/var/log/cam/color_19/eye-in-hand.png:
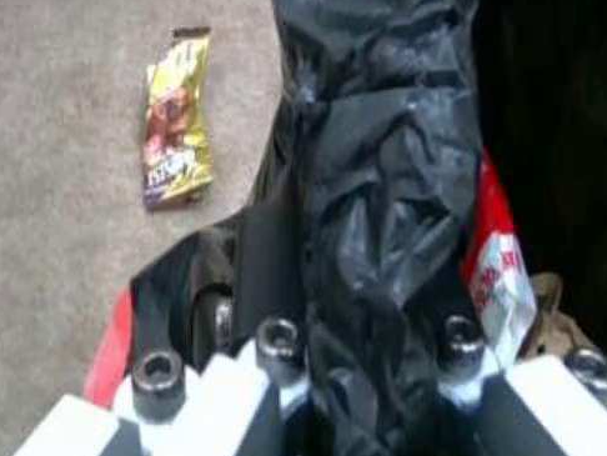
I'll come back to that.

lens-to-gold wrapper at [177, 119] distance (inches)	26.4
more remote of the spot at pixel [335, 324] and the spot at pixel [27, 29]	spot at pixel [27, 29]
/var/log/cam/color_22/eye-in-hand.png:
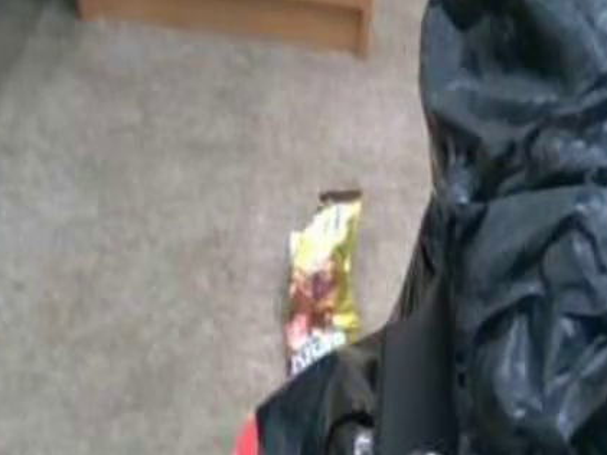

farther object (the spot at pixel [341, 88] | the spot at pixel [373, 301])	spot at pixel [341, 88]
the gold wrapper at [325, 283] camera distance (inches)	27.8
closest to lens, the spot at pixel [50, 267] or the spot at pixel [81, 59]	spot at pixel [50, 267]
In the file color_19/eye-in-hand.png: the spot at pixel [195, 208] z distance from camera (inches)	24.9
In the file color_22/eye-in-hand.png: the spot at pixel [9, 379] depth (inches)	24.9
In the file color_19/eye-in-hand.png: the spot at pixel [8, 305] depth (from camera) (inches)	20.7
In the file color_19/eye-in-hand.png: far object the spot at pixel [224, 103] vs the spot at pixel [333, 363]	spot at pixel [224, 103]
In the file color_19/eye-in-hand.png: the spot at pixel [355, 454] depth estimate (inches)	3.6
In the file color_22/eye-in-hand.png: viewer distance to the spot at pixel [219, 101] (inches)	35.9
